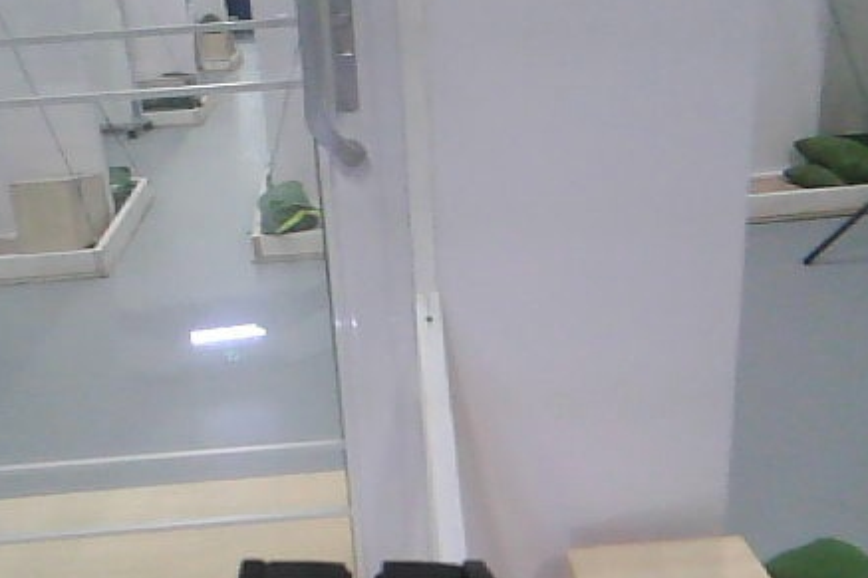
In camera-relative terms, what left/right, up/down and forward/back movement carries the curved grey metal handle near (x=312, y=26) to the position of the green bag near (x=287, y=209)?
1.5 inches to the left, 7.1 inches down and 5.3 inches forward
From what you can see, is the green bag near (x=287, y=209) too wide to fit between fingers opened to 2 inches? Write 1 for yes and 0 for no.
1
